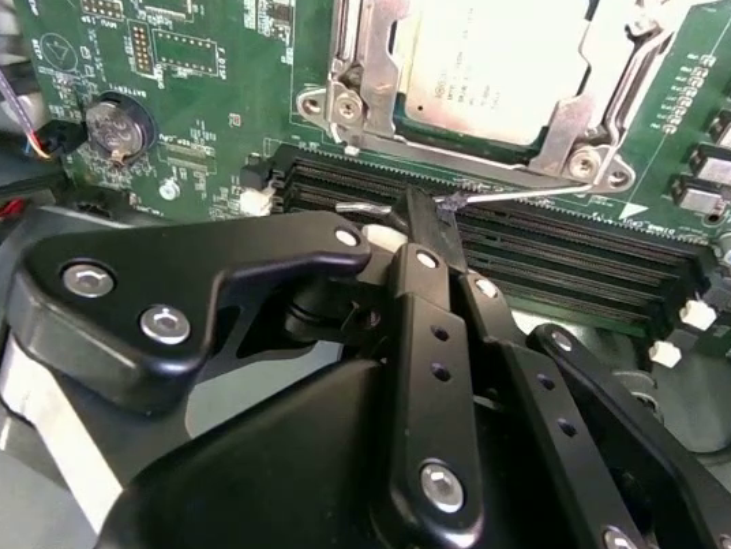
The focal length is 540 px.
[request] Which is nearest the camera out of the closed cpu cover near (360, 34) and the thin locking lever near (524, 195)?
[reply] closed cpu cover
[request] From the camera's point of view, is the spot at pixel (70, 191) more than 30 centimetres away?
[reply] No.
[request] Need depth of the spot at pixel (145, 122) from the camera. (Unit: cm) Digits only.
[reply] 17.9
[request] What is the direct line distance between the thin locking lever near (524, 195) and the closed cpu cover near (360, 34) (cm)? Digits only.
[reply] 6.9
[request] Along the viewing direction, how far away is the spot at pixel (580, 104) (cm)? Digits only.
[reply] 13.8
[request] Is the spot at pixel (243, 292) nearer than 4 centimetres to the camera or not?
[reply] No.
